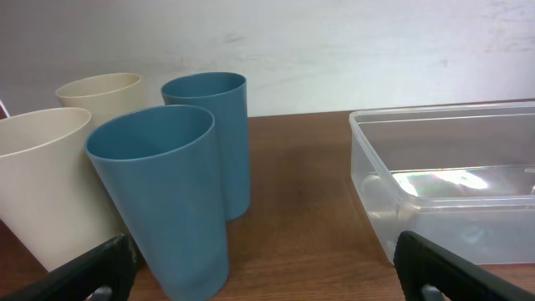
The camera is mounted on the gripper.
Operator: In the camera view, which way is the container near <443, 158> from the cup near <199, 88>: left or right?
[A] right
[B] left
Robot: [A] right
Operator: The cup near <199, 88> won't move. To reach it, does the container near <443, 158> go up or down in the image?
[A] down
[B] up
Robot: [B] up
